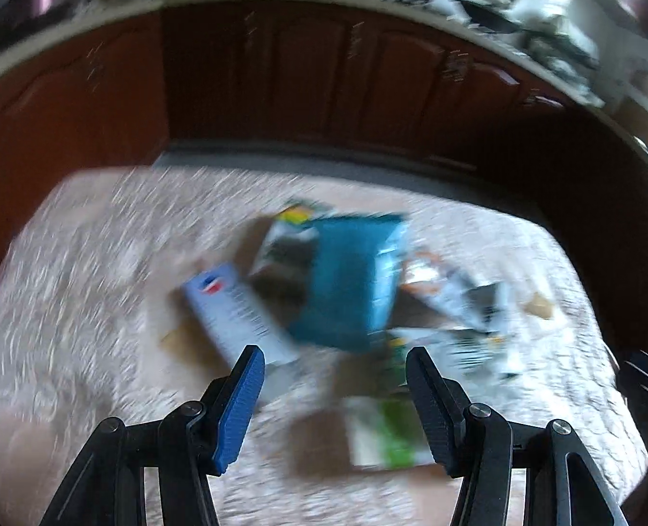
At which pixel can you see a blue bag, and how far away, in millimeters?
[353, 281], 210 millimeters

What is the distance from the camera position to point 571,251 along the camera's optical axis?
3.807ft

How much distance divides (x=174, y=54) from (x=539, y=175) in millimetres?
1928

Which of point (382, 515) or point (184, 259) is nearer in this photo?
point (382, 515)

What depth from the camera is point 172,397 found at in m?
0.18

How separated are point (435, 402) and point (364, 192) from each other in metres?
0.32

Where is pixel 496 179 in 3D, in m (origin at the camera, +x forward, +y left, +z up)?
(1.403, -0.950, 0.481)

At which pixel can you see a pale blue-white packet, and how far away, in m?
(238,319), 0.220 m

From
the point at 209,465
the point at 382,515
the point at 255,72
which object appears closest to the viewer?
the point at 209,465

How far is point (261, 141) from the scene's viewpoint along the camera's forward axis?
4.103 feet

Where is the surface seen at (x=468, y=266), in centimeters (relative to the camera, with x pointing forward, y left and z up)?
(31.4, -16.7, -0.2)

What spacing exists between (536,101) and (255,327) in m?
1.56

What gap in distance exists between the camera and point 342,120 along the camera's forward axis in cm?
118.6

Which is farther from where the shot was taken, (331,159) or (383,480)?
(331,159)

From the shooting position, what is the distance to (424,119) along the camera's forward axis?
1162 mm

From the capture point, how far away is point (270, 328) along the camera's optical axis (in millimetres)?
220

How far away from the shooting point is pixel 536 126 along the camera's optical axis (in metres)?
1.10

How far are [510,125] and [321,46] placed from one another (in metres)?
0.95

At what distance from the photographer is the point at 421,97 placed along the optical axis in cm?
107.7
